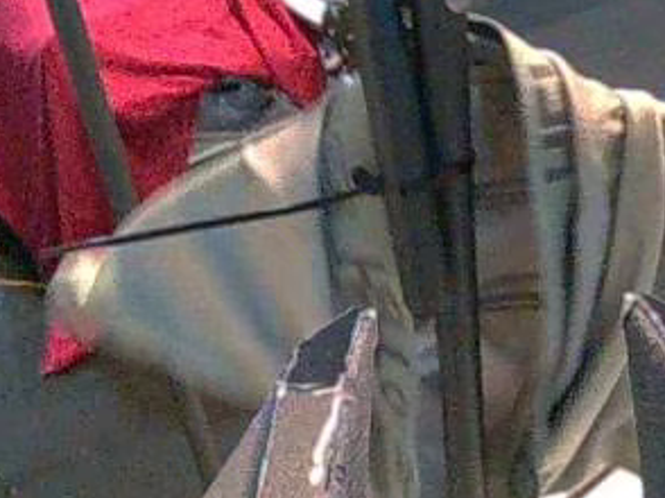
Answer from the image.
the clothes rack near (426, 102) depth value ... 32.3 centimeters
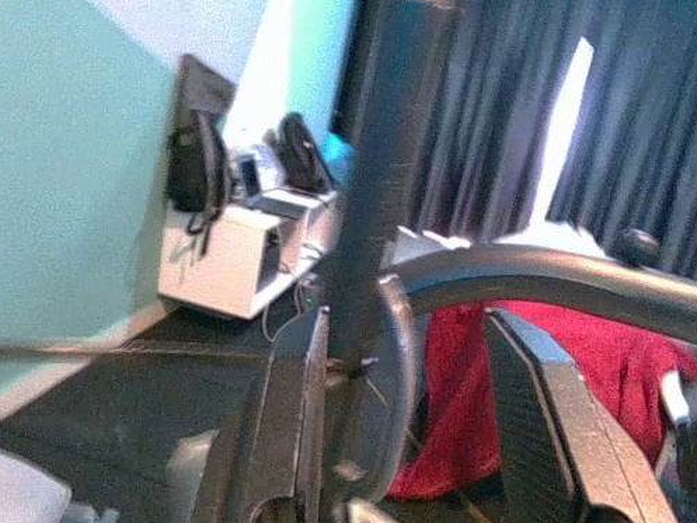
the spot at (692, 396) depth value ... 107.5 centimeters
